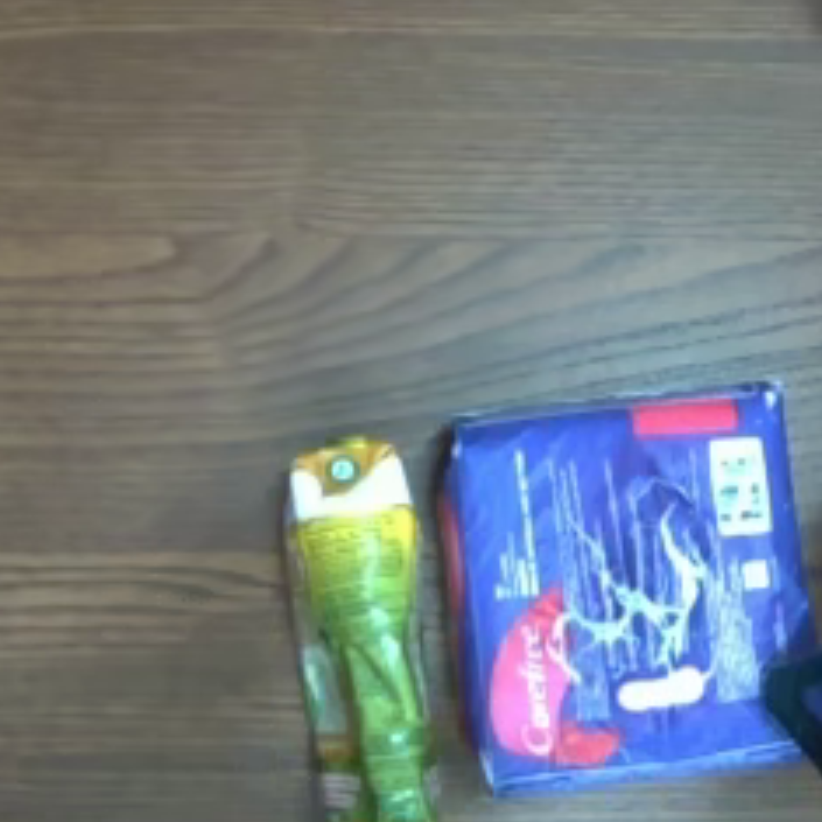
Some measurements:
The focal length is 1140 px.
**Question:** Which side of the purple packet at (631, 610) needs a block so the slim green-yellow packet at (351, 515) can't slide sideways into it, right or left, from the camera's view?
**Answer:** Left

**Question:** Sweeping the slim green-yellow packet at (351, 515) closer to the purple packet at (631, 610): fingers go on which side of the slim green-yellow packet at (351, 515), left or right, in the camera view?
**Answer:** Left

